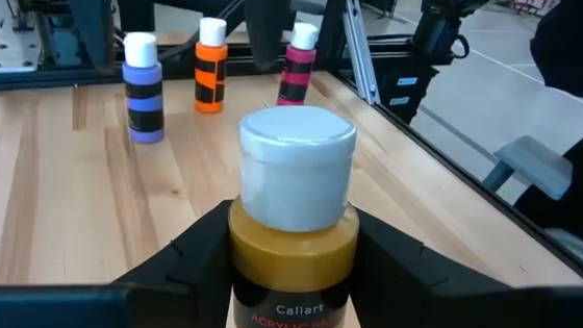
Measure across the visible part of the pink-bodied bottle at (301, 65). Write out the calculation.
Real span ≈ 3.0 cm
Opposite edges: (286, 62), (311, 67)
Span in the image = √((311 − 286)² + (67 − 62)²) = 25 px
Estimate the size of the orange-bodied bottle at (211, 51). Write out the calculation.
Real span ≈ 10.0 cm
Opposite edges: (208, 113), (213, 18)
Span in the image = √((213 − 208)² + (113 − 18)²) = 95 px
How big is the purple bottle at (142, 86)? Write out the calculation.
Real span ≈ 10.2 cm
Opposite edges: (140, 32), (145, 143)
Span in the image = √((145 − 140)² + (143 − 32)²) = 111 px
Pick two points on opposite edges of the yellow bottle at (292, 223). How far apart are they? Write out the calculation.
Real span ≈ 3.3 cm
Opposite edges: (229, 223), (357, 223)
Span in the image = 357 − 229 = 128 px
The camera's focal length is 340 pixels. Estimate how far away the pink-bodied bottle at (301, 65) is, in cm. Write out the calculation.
Distance = focal length × real span / span in the image = 340 × 3.0 / 25 = 40.8 cm
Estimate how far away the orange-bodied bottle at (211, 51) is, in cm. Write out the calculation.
Distance = focal length × real span / span in the image = 340 × 10.0 / 95 = 35.8 cm
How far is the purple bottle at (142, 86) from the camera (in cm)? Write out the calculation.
Distance = focal length × real span / span in the image = 340 × 10.2 / 111 = 31.2 cm
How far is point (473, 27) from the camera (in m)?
3.946
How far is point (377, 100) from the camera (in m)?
0.464
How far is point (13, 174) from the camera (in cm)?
27.4
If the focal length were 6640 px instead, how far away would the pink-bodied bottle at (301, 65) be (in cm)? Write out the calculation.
Distance = focal length × real span / span in the image = 6640 × 3.0 / 25 = 796.8 cm
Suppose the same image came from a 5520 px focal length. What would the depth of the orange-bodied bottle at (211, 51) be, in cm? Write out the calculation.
Distance = focal length × real span / span in the image = 5520 × 10.0 / 95 = 581.1 cm
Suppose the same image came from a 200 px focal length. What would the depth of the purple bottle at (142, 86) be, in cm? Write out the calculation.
Distance = focal length × real span / span in the image = 200 × 10.2 / 111 = 18.4 cm
